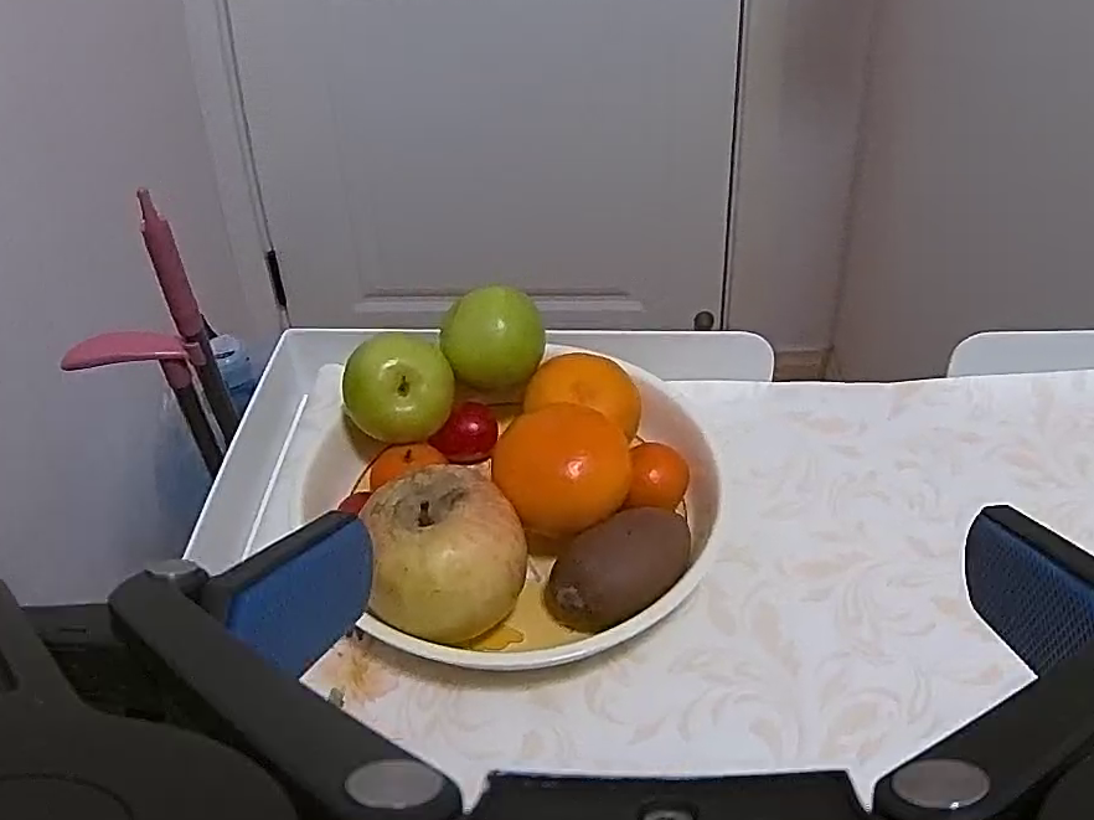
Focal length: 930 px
Question: Going straight to the red fruit at (x=457, y=436) from the kiwi at (x=622, y=565), does the wrist move toward the image's right or left side?
Answer: left

Question: If the image were flipped left-to-right, on which side of the kiwi at (x=622, y=565) would the red fruit at (x=457, y=436) be, right or left?
Answer: right

Question: Would swinging the camera left bring the white bowl at (x=340, y=458) closer to the middle of the image?
Answer: yes

Question: Does hugging the left side of the frame give less or more clearance from the white bowl at (x=340, y=458) than hugging the right side?
Answer: less

